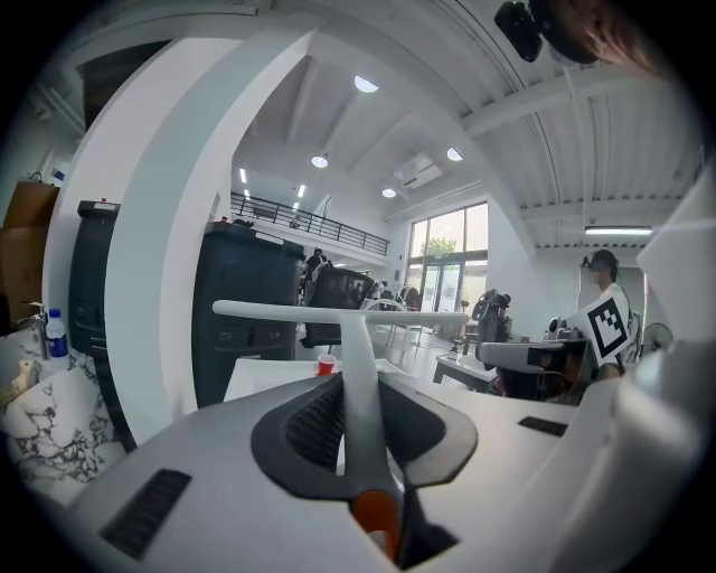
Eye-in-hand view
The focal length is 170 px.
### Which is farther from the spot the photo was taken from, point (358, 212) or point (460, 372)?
Point (358, 212).

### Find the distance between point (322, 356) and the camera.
65 centimeters.

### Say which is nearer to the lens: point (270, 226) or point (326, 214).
Point (270, 226).

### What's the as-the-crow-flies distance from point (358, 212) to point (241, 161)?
454 centimeters.

